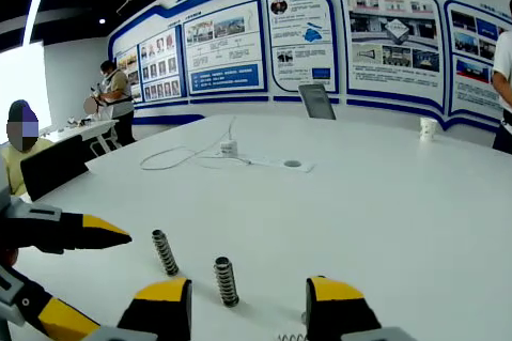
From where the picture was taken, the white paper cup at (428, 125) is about 60.0 centimetres away.
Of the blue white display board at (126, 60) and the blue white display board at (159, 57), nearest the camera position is the blue white display board at (159, 57).
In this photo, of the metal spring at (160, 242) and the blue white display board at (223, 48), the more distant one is the blue white display board.
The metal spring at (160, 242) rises 5.6 centimetres from the table.
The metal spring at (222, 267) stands 5.5 centimetres high.
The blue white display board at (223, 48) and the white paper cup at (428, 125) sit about 236.5 centimetres from each other.
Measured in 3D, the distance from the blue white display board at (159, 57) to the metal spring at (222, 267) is 356.7 centimetres.
